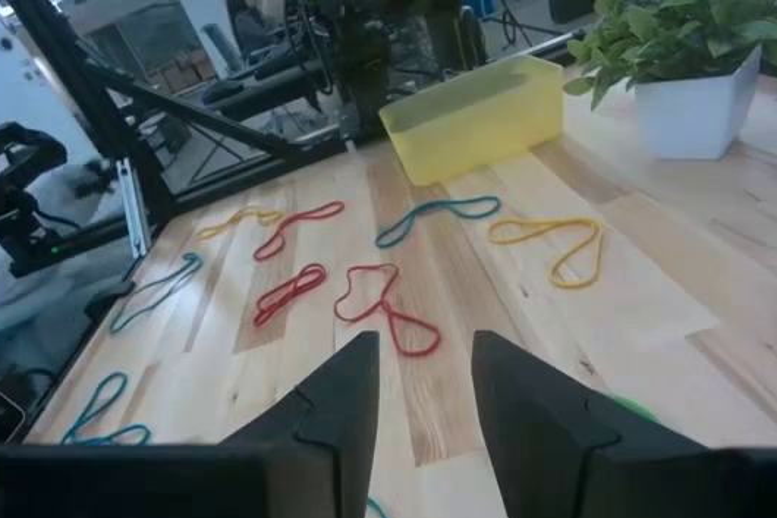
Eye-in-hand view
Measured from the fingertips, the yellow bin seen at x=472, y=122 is 0.409 m away.
